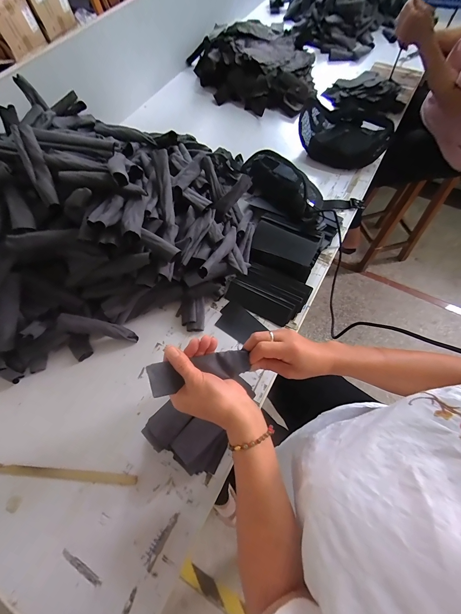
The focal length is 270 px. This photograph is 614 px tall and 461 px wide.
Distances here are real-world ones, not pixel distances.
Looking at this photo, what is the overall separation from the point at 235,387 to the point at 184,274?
0.972ft

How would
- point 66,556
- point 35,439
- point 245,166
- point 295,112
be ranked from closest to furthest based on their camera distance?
point 66,556
point 35,439
point 245,166
point 295,112

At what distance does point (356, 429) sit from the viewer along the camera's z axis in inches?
12.40

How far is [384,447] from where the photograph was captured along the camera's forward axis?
0.26 m

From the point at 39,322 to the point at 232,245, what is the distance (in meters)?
0.42

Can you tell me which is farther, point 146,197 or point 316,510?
point 146,197

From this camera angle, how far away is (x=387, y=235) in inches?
58.18

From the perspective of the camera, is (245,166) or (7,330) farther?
(245,166)

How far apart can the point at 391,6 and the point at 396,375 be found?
1757 millimetres

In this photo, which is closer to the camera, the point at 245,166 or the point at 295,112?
the point at 245,166

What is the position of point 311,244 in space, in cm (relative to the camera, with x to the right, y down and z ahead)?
(19.2, -15.0, 63.8)

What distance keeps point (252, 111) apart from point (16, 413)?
1.12m

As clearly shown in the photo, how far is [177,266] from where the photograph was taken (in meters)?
0.56

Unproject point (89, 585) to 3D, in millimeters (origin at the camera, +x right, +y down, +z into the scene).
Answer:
(-218, 430, 413)

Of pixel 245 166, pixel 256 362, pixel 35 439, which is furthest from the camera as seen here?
pixel 245 166

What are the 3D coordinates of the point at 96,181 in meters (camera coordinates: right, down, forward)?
(-0.238, -0.223, 0.474)

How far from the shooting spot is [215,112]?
100.5 centimetres

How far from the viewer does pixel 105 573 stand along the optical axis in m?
0.42

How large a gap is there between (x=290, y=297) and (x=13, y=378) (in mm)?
606

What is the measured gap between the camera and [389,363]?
0.41 metres

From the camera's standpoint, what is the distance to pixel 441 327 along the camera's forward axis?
145.2cm

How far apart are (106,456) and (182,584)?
0.92m

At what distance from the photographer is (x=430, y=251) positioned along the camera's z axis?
64.66 inches
